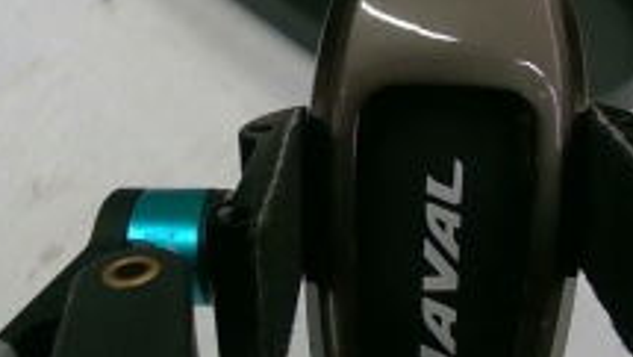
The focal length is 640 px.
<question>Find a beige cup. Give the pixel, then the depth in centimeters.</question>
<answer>I can't see the beige cup here.</answer>
<question>Where in the image can you see the dark brown car key fob?</question>
<answer>(443, 146)</answer>
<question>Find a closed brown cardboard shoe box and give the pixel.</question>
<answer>I can't find the closed brown cardboard shoe box in this picture.</answer>
